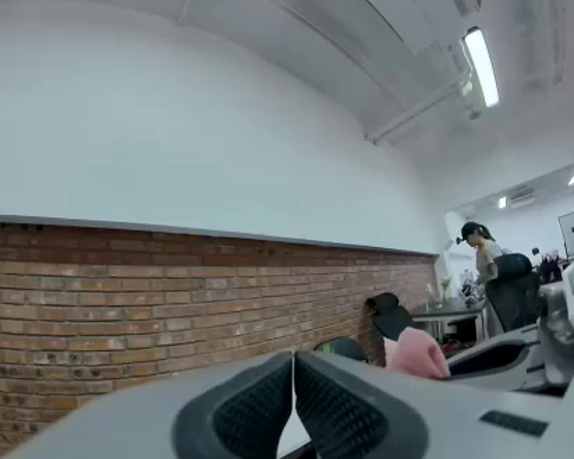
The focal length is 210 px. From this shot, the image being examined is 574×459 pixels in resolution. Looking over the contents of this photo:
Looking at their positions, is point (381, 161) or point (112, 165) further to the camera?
point (381, 161)

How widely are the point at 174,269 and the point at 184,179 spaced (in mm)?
412

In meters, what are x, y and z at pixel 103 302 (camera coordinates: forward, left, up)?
(0.653, 0.741, -0.276)

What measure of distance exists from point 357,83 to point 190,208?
221.7 cm

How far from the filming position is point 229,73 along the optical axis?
4.220 ft

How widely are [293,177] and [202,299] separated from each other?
88.7 centimetres

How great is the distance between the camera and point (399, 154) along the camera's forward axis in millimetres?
2995

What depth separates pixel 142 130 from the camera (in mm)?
822

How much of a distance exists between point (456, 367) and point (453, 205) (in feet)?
12.827

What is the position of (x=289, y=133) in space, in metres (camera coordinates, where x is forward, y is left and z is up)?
(1.447, -0.014, 0.694)

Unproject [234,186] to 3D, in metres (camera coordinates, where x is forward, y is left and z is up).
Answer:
(1.036, 0.263, 0.220)

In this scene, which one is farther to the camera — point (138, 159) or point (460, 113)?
point (460, 113)

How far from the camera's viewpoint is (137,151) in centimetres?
78.5

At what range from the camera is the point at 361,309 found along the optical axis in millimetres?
1530

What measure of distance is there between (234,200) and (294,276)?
1.922ft

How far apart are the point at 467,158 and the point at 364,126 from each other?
2152 millimetres

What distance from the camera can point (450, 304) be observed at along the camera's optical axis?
5.837 ft

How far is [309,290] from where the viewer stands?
1.290 m

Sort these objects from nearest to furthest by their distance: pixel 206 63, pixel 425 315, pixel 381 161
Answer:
1. pixel 206 63
2. pixel 425 315
3. pixel 381 161

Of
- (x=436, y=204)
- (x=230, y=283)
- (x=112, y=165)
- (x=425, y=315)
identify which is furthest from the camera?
(x=436, y=204)

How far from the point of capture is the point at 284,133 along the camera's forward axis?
4.656 feet

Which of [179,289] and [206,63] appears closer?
[179,289]

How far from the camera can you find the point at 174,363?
725 mm
